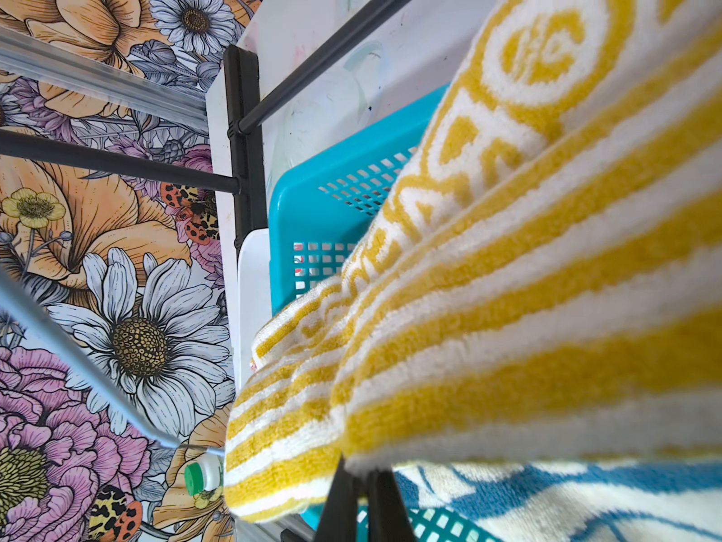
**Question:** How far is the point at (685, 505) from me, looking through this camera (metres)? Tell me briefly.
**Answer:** The point at (685, 505) is at a depth of 0.103 m.

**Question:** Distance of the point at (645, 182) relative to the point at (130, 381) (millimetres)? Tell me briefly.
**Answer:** Between the point at (130, 381) and the point at (645, 182), the distance is 671 mm.

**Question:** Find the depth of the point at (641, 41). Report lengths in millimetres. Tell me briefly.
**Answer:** From the viewpoint of this photo, the point at (641, 41) is 79 mm away.

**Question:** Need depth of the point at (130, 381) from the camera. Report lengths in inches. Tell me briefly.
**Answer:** The range from the camera to the point at (130, 381) is 20.3 in.

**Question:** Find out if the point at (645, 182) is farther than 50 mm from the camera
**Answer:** Yes

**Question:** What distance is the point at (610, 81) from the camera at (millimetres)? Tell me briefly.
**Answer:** Relative to the camera, the point at (610, 81) sits at a depth of 83 mm.

